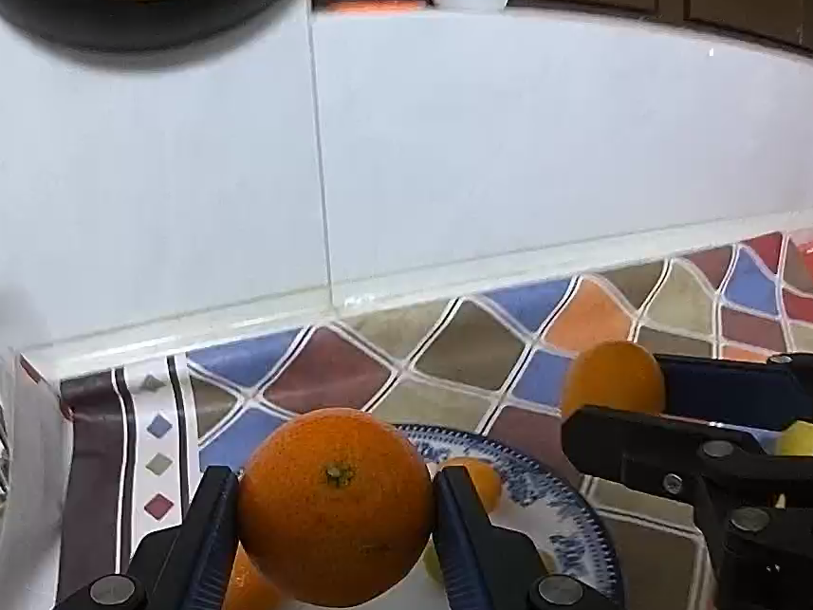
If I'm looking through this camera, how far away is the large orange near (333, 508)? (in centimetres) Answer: roughly 9.6 centimetres
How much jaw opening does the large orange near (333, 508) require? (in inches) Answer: roughly 1.5 inches
